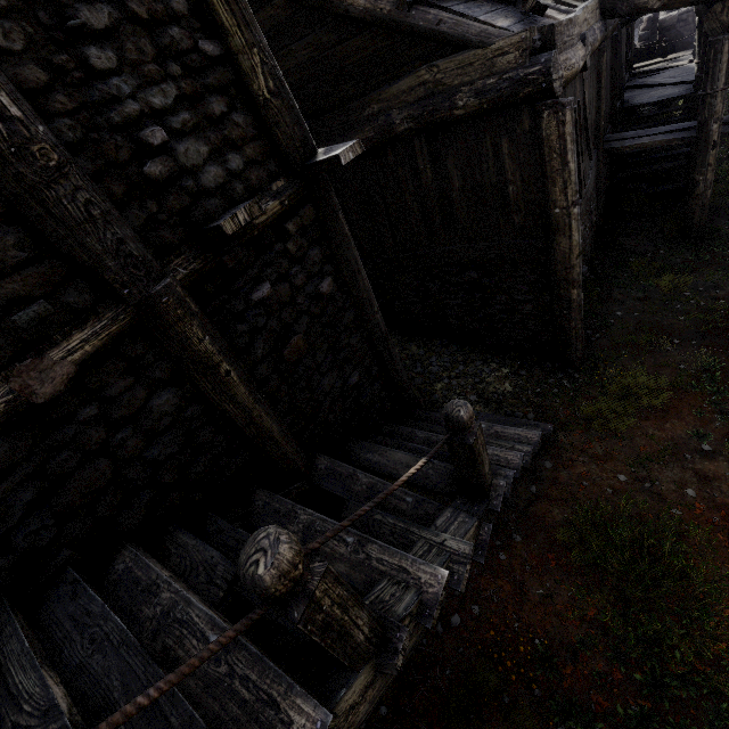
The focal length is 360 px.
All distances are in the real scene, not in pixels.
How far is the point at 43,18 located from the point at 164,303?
1.95 m

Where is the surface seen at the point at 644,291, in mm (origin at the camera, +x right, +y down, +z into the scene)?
(6437, -1691, 8391)

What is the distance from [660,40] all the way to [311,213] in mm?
22003

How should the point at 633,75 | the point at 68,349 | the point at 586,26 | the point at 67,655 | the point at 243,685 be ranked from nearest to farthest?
the point at 243,685
the point at 67,655
the point at 68,349
the point at 586,26
the point at 633,75

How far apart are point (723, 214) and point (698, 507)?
8.92 metres

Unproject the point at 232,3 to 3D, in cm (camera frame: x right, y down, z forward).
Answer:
(-120, -328, 331)

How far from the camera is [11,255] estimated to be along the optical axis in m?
2.38

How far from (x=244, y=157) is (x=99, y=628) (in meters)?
4.00

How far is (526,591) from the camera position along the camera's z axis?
192 inches

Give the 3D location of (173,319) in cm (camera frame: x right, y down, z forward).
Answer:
(-160, -38, 306)

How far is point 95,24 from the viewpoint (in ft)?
8.68

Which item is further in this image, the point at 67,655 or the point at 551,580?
the point at 551,580

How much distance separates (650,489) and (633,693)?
2.60 metres

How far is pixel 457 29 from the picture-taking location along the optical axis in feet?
17.2

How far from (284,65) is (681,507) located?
9.78m

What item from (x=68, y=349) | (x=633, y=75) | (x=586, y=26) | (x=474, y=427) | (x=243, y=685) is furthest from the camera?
(x=633, y=75)

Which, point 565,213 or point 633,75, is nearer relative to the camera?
point 565,213

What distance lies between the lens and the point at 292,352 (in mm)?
4227

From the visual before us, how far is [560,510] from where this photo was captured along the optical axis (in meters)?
5.50

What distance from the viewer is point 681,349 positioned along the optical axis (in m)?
7.02

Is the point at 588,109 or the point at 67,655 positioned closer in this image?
the point at 67,655

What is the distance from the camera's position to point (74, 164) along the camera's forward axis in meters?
2.52

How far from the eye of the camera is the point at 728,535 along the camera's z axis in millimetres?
4695
